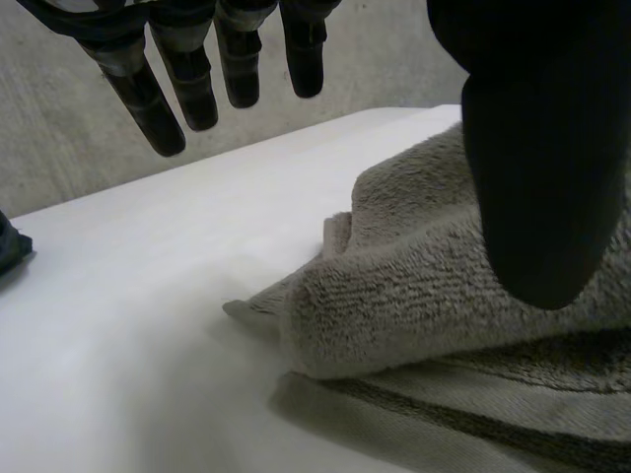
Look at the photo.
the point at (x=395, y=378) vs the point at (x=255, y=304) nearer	The point at (x=395, y=378)
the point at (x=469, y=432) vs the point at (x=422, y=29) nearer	The point at (x=469, y=432)
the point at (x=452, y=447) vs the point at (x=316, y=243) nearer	The point at (x=452, y=447)
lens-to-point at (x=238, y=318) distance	22.6 cm
